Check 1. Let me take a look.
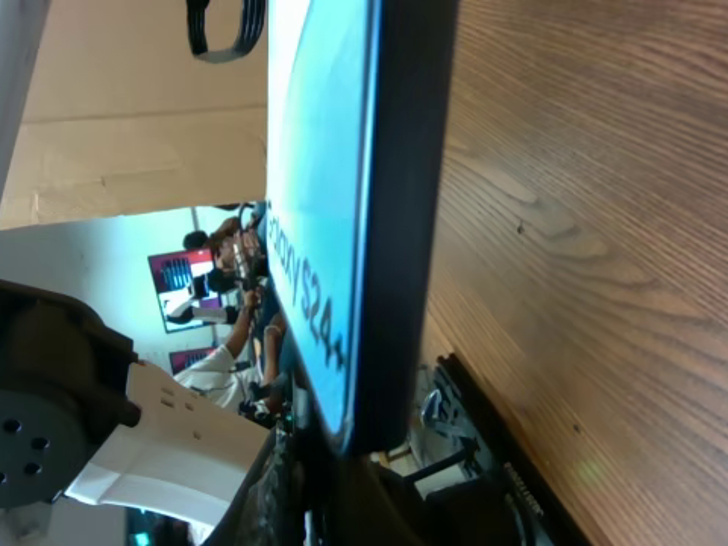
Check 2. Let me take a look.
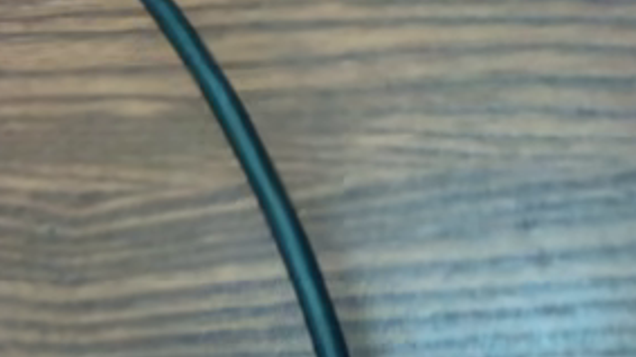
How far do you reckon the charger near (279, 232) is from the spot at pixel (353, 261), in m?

My estimate is 0.02 meters.

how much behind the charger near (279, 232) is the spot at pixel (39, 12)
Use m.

Roughly 0.07 meters farther from the camera.

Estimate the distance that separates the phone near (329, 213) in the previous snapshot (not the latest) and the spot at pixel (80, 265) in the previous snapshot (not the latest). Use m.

Somewhere around 3.95 meters.

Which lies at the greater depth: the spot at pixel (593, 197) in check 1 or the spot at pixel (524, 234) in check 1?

Probably the spot at pixel (524, 234) in check 1.

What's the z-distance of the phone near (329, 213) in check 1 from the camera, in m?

I'd estimate 0.06 meters.

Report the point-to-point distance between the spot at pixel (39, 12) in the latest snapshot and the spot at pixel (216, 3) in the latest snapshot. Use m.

My estimate is 0.04 meters.

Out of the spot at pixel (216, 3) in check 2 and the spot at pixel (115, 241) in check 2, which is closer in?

Looks like the spot at pixel (115, 241) in check 2.

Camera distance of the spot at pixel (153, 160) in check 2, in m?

Maybe 0.15 meters.

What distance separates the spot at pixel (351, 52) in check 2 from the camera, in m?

About 0.15 meters.

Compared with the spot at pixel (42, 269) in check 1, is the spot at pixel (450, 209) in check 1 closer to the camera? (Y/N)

Y

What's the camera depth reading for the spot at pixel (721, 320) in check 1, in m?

0.24 meters from the camera.

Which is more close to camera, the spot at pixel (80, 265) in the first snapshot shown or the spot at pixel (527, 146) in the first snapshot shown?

The spot at pixel (527, 146) in the first snapshot shown is closer.

